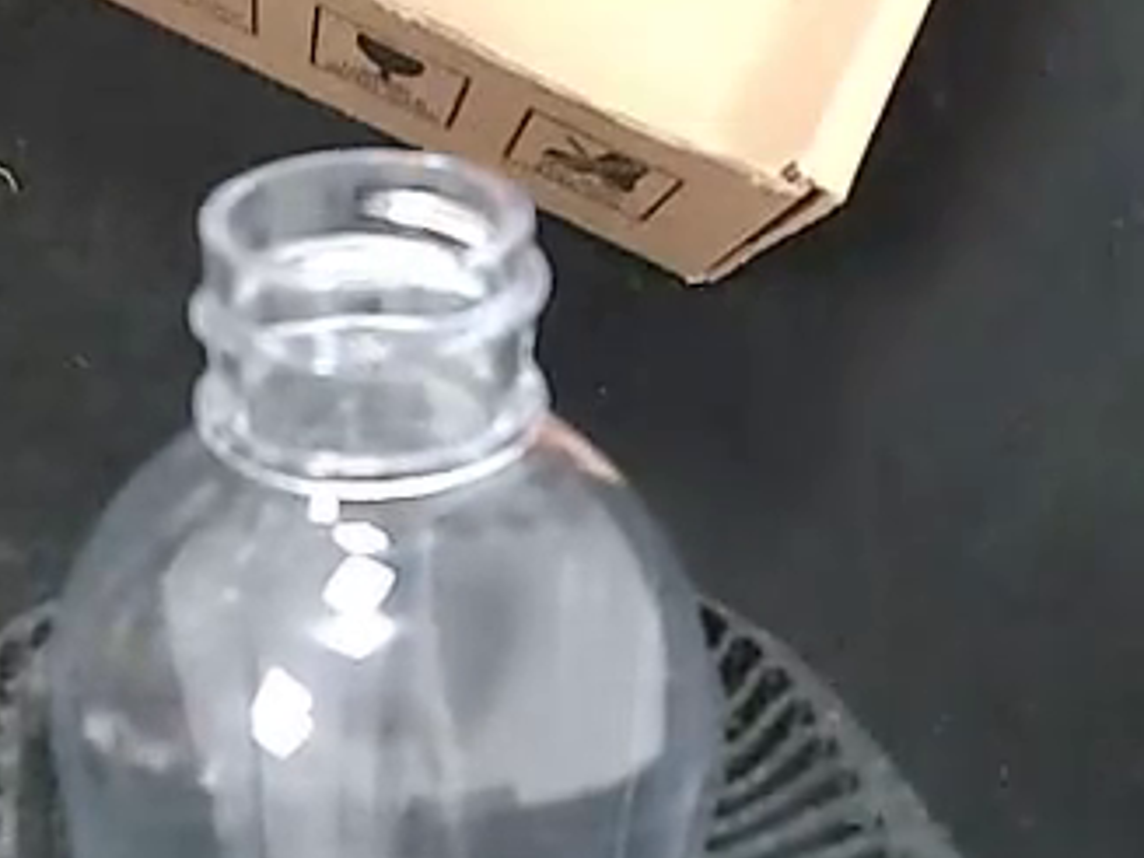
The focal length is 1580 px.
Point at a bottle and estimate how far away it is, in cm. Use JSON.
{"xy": [386, 719], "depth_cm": 11.8}
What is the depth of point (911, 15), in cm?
20.7
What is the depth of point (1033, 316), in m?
0.26
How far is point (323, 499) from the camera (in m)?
0.12
